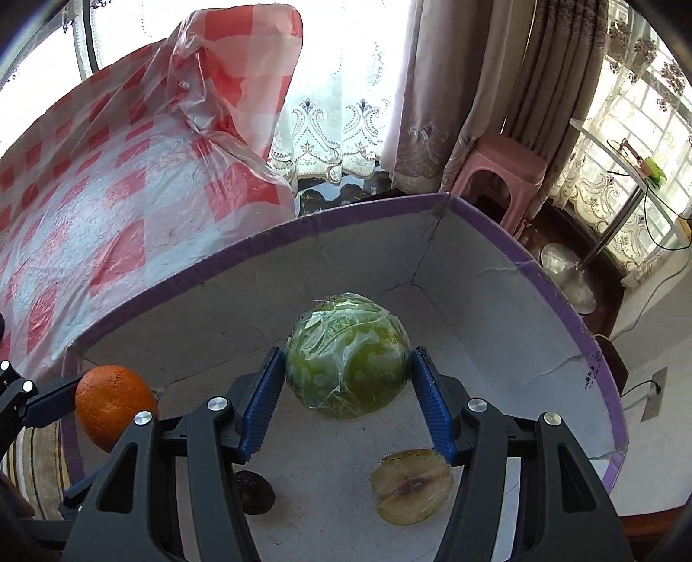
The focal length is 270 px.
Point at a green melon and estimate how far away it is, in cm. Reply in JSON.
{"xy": [347, 350], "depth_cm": 9.4}
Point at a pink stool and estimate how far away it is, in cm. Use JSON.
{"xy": [501, 154], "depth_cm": 71.2}
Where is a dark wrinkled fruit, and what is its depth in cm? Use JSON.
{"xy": [255, 492], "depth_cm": 13.6}
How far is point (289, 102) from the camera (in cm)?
75.6
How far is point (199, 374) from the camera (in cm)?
20.3
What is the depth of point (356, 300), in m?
0.12
